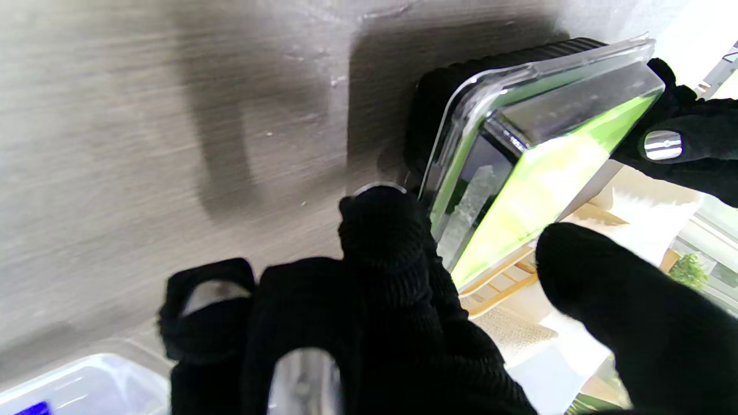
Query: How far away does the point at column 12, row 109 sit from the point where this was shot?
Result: Somewhere near 0.067 meters.
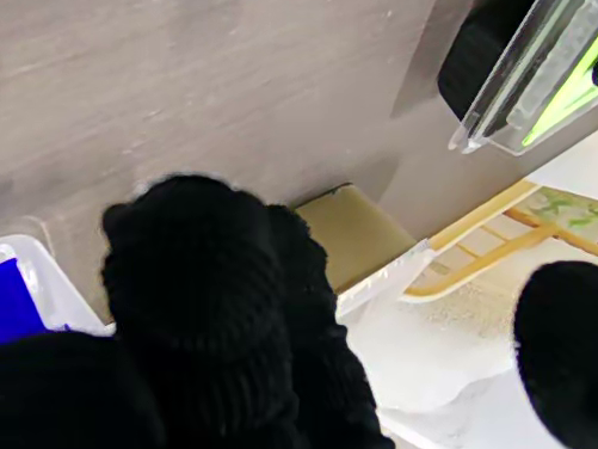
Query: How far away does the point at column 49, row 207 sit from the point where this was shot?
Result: Somewhere near 0.203 meters.
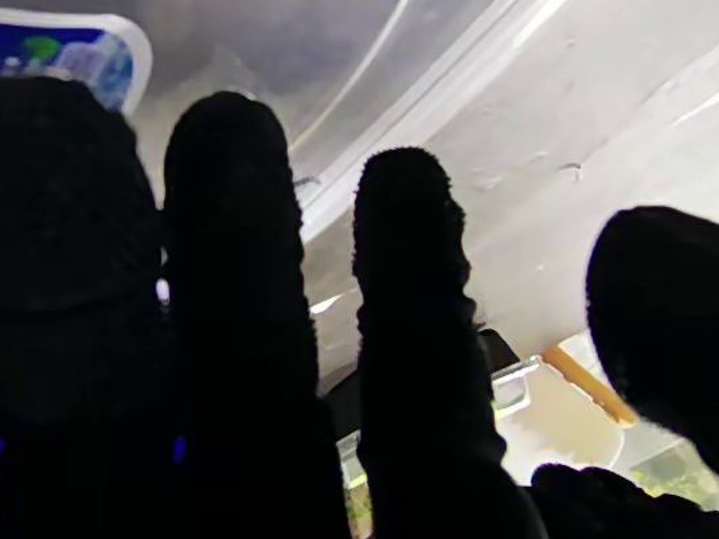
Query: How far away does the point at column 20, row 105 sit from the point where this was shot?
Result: Somewhere near 0.059 meters.
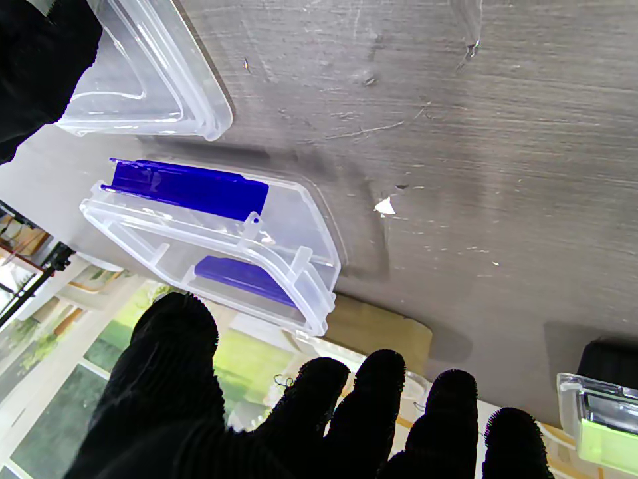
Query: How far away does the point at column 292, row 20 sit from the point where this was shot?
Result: Somewhere near 0.157 meters.
